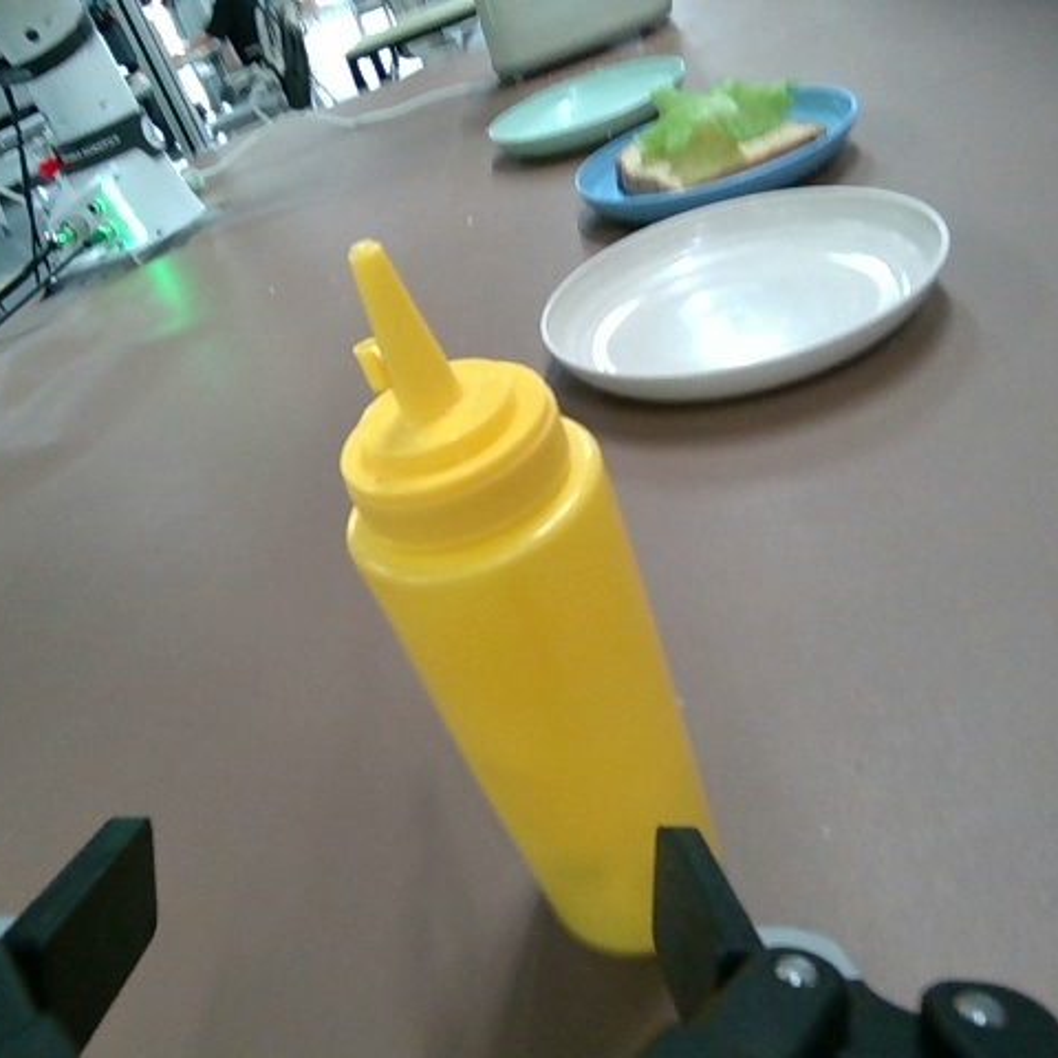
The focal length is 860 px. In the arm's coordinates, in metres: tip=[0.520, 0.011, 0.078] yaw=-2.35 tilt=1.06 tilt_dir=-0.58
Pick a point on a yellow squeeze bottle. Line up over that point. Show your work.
Yellow squeeze bottle: pixel (508, 596)
Spot straight below the gripper: (531, 1008)
Gap right in the image ≈ 0.035 m, ignoring height (the point only appears left of the landing spot because of the viewpoint)
Gap up in the image ≈ 0.005 m
Image right, in the arm's axes = (cos(yaw), sin(yaw)) = (cos(-2.35), sin(-2.35)) = (-0.703, -0.711)
Image up, in the arm's axes = (-sin(yaw), cos(yaw)) = (0.711, -0.703)
Move = gap right × image right + gap up × image up = 0.035 × (-0.703, -0.711) + 0.005 × (0.711, -0.703) = (-0.021, -0.028) m
New position = tip + move = (0.520, 0.011) + (-0.021, -0.028) = (0.499, -0.017) m
Distance to move = √((-0.021)² + (-0.028)²) = 0.035 m
Lined up already (within 0.02 m)? 0.035 ≥ 0.02, so no
